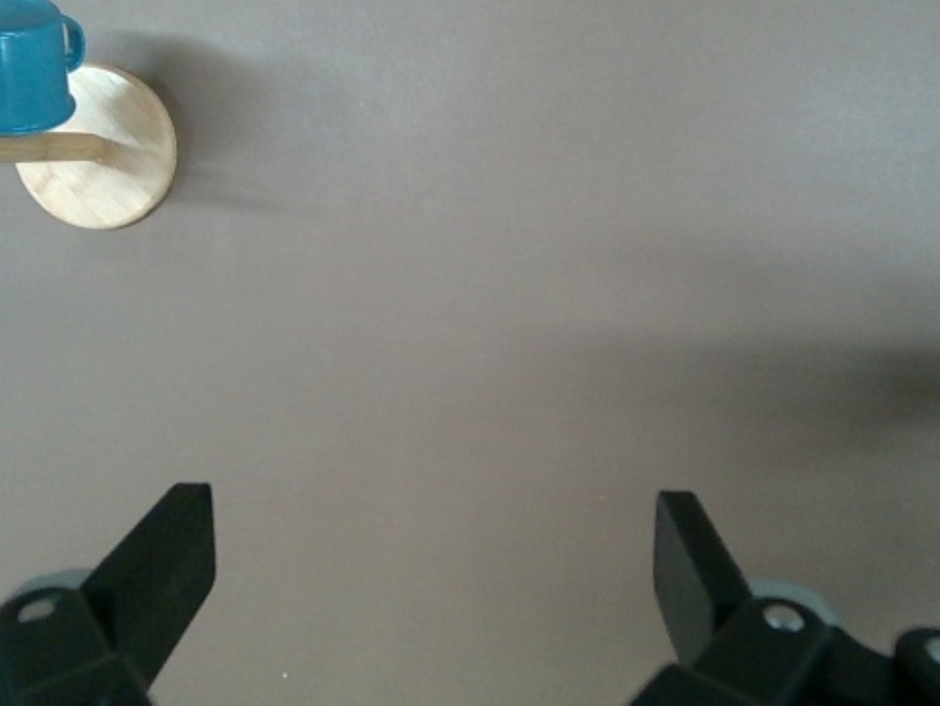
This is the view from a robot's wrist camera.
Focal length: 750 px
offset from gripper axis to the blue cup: Left: 11 in and up: 6 in
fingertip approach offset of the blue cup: 12 in
